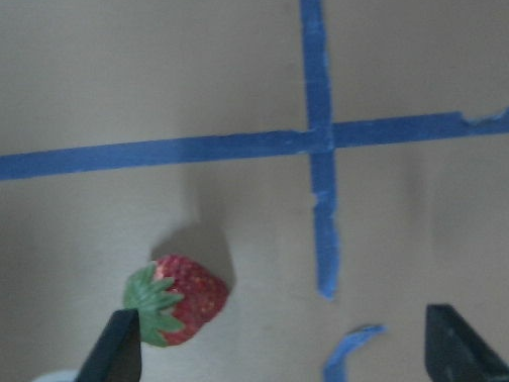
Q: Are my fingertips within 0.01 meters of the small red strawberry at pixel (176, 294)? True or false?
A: false
